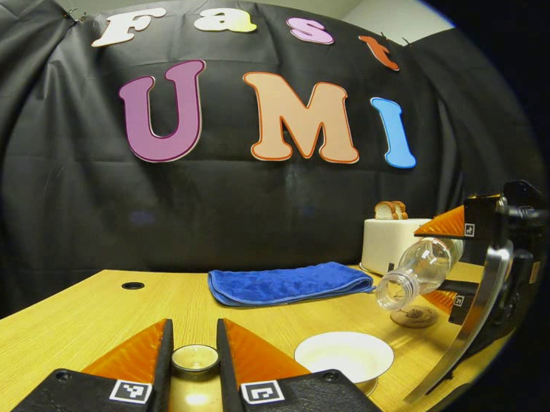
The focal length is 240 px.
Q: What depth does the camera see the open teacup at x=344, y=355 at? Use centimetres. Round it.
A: 20
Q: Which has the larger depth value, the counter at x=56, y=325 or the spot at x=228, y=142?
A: spot at x=228, y=142
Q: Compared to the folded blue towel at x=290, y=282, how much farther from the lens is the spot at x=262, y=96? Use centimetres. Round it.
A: 15
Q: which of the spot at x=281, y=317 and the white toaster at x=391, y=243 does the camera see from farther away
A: white toaster at x=391, y=243
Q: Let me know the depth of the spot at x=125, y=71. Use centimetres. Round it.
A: 52
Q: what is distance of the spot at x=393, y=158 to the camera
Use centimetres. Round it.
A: 69
